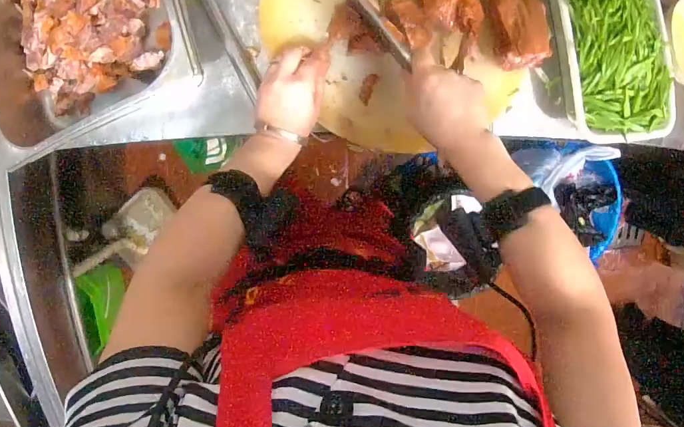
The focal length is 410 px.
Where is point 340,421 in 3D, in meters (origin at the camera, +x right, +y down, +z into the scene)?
(0.000, 0.105, 0.188)

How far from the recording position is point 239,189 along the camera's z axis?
382 millimetres

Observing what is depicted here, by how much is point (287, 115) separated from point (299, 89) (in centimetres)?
3.1

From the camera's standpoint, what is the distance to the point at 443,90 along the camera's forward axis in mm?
372

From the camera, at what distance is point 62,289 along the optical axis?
27.62 inches

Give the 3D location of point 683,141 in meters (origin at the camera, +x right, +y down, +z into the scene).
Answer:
(0.661, -0.139, 0.574)

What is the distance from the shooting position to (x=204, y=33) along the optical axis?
0.488 m

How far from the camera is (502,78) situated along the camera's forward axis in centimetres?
54.0

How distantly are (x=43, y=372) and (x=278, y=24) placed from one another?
654 millimetres

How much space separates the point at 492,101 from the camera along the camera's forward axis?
0.547 metres

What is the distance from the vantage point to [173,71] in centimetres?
34.0

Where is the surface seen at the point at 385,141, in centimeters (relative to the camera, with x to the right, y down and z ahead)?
(5.5, -9.0, 50.6)

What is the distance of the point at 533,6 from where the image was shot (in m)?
0.432

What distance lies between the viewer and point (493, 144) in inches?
14.30
